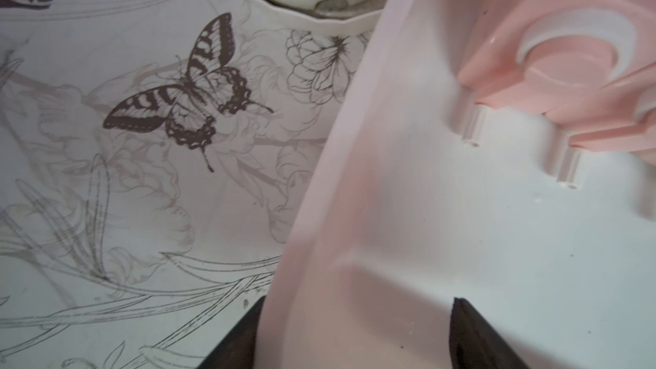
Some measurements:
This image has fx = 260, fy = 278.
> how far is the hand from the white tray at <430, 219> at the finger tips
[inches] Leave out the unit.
2.4
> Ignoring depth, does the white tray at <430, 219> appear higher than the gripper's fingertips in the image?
yes
